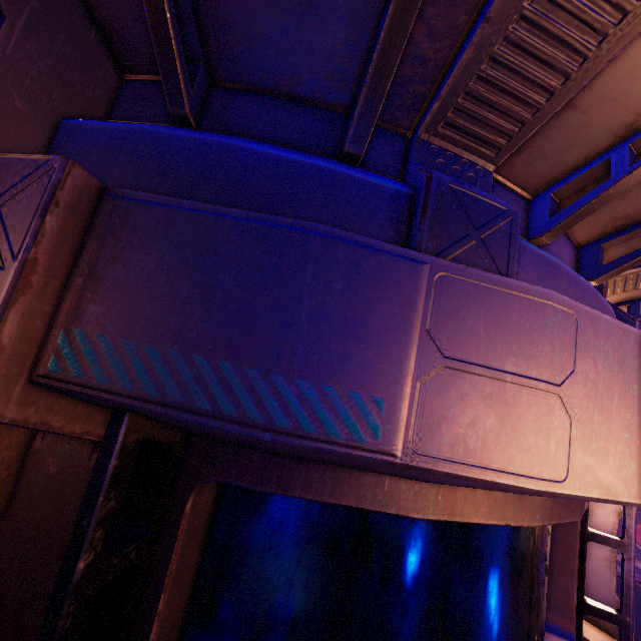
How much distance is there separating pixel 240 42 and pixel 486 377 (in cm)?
161

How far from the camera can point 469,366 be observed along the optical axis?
1013 mm

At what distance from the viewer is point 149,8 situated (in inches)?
44.4

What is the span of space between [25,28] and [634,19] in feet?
6.88

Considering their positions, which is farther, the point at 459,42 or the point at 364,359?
the point at 459,42

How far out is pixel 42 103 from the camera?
125 cm

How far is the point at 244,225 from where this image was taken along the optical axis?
1017 millimetres

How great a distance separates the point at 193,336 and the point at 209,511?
108 centimetres

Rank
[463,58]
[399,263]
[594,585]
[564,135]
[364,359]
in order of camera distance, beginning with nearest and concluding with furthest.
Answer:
[364,359], [399,263], [463,58], [564,135], [594,585]

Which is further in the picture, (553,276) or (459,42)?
(553,276)

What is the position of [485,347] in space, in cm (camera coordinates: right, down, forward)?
(53, 9, 103)

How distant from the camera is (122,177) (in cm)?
121

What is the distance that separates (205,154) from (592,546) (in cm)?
481

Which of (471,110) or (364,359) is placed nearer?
(364,359)

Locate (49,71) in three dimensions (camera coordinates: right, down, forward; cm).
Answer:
(-106, -98, 126)

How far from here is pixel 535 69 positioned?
1.18 meters

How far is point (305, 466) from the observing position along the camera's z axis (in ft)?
4.56

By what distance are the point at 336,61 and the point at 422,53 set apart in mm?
341

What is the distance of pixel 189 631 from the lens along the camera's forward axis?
58.6 inches

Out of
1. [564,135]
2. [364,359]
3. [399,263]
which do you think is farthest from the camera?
[564,135]

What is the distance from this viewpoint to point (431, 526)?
1.67m

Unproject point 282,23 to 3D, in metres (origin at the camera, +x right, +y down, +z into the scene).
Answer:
(-0.15, -1.15, 1.25)

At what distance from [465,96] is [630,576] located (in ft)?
12.5
